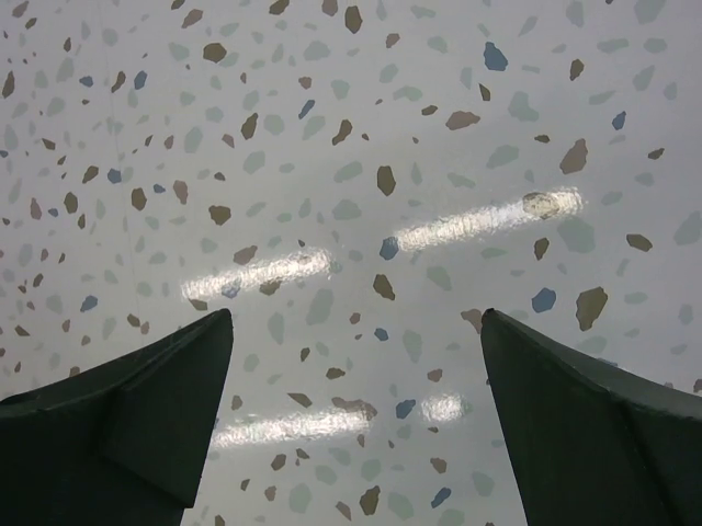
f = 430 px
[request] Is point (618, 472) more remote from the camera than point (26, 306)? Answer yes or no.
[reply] No.
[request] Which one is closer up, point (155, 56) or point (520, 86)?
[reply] Point (520, 86) is nearer the lens.
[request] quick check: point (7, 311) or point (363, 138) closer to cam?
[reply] Point (363, 138) is closer to the camera.
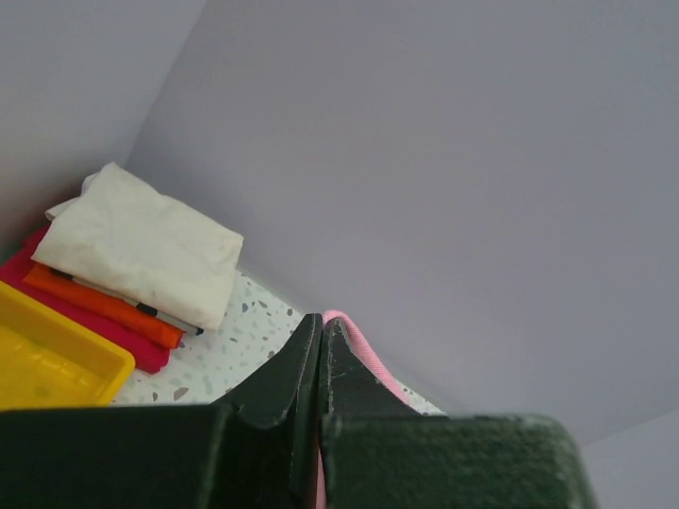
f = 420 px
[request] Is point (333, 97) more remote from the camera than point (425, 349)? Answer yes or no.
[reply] No.
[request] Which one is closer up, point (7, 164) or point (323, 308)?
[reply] Point (7, 164) is nearer the lens.
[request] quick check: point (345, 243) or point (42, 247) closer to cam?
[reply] Point (42, 247) is closer to the camera.
